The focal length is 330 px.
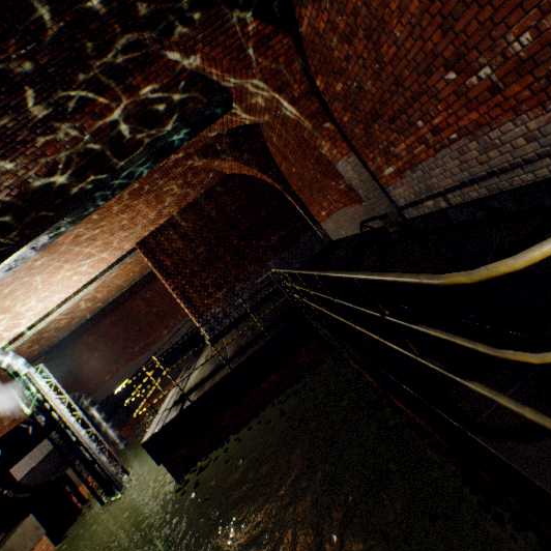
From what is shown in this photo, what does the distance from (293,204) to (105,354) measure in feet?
51.7

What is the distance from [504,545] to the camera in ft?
9.34

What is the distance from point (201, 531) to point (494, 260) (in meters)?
14.4

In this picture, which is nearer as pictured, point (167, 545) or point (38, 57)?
point (38, 57)

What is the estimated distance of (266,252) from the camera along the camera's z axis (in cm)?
1059

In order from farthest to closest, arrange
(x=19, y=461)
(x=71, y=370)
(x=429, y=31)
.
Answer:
(x=71, y=370) → (x=19, y=461) → (x=429, y=31)

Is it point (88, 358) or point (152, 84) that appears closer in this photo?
point (152, 84)

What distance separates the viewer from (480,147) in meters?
3.60

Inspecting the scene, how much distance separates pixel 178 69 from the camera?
4577 mm

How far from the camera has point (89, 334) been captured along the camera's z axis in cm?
1962

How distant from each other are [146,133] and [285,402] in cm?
680

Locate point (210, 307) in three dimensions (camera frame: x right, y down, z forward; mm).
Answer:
(-2058, 963, 10456)

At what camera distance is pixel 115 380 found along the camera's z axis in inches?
782

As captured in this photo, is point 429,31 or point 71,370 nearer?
point 429,31

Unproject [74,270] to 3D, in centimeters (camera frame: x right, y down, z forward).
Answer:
(-567, -15, 911)

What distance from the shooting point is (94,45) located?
3.45 meters

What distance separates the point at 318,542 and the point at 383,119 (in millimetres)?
9365

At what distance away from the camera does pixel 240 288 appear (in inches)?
415

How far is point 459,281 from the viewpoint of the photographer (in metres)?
1.25

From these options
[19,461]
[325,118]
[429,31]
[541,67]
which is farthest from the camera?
[19,461]

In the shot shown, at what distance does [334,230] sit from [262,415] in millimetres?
5400

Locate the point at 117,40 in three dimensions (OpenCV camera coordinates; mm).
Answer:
(-1821, -2708, 3596)

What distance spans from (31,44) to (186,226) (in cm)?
738
